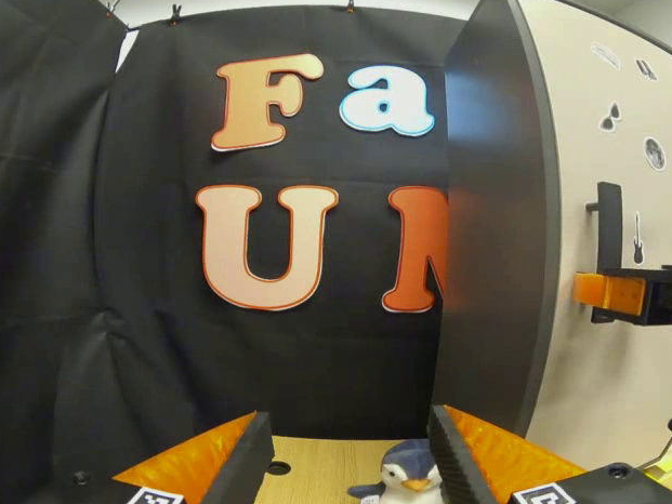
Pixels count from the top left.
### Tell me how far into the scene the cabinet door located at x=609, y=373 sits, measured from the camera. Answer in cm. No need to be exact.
about 27 cm

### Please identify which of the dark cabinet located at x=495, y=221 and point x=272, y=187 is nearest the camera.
the dark cabinet located at x=495, y=221

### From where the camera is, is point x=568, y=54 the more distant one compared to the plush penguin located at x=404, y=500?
no

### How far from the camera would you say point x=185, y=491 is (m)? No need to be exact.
about 0.07 m

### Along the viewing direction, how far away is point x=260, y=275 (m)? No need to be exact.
about 0.73 m

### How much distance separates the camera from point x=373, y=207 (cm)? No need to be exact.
about 71 cm

